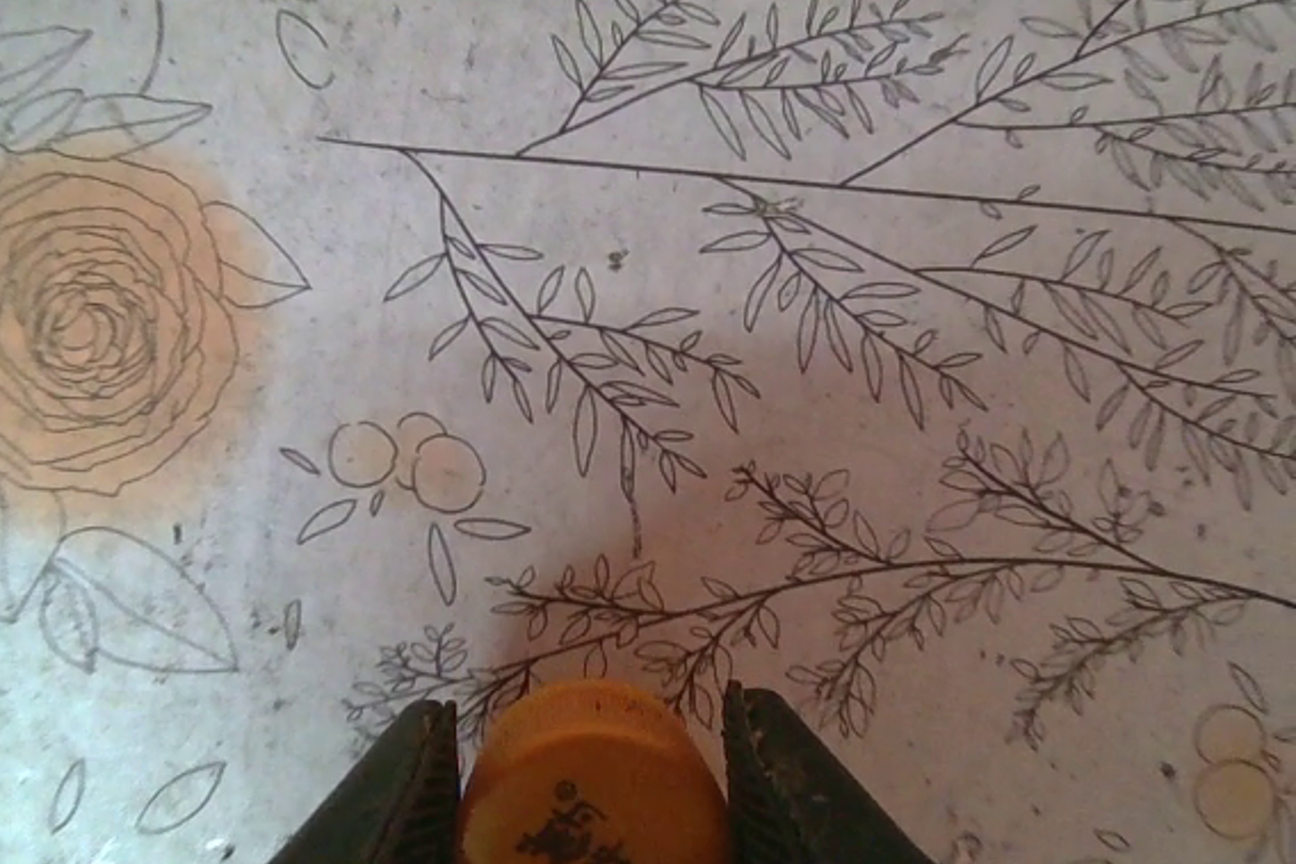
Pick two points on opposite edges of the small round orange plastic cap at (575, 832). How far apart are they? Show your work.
Physical size ≈ 2.6 cm
Edge pixels: (459, 832), (726, 832)
Size in the image = 726 − 459 = 267 px
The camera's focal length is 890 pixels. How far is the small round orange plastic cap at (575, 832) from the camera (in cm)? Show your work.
Distance from the camera = focal length × physical size / size in the image = 890 × 2.6 / 267 = 8.7 cm
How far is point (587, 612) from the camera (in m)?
0.107
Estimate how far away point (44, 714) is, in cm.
10.5
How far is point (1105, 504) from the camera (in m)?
0.109
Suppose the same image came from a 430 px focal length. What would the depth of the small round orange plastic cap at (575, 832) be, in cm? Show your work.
Distance from the camera = focal length × physical size / size in the image = 430 × 2.6 / 267 = 4.2 cm
